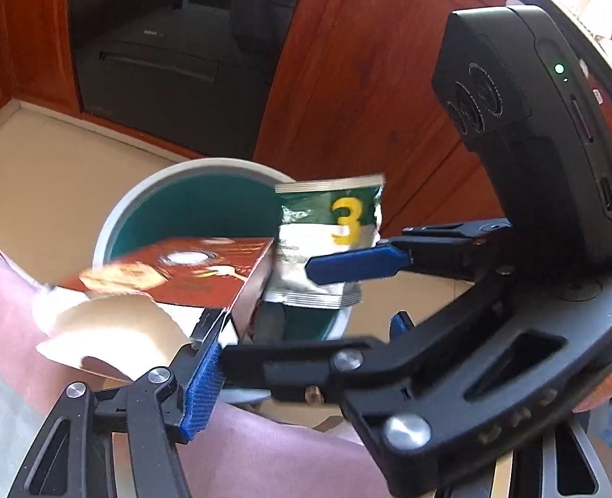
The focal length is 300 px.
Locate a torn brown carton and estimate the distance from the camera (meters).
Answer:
(180,273), 0.142 meters

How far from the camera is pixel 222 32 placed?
42.4 centimetres

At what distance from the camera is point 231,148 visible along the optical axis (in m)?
0.669

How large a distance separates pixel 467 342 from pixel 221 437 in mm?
136

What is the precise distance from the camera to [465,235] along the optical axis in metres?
0.125

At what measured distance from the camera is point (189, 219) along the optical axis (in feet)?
1.066

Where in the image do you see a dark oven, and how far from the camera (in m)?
(175, 40), 0.447 m

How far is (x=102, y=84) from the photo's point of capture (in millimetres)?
570

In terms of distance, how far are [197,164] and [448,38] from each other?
10.39 inches

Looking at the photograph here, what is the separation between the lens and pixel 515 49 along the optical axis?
0.154 feet

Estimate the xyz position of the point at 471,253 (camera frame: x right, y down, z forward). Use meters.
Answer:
(0.072, 0.002, 0.115)

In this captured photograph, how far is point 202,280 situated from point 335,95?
0.472 m

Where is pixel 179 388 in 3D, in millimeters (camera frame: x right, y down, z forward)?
(-35, 39, 71)

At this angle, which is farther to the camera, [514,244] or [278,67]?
[278,67]

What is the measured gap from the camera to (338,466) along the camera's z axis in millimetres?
142

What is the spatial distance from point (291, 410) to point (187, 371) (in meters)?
0.599

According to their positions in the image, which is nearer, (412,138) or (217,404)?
(217,404)

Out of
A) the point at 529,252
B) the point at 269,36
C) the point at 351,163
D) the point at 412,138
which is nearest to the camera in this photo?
the point at 529,252

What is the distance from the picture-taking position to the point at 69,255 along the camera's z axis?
1.911 ft
